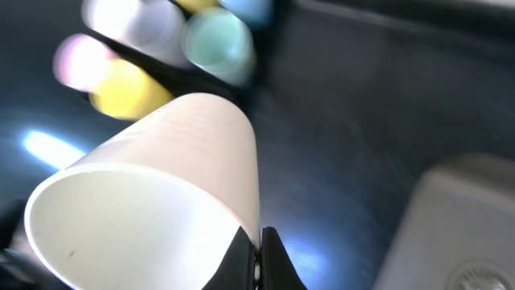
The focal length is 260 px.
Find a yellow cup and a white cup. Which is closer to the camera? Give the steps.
Yellow cup: at (129, 95), depth ≈ 32.9 cm
White cup: at (137, 214), depth ≈ 12.3 cm
Compare the depths: 12.3 < 32.9
Answer: white cup
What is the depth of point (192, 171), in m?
0.074
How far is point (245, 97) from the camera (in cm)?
37.6
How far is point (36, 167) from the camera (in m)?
0.467
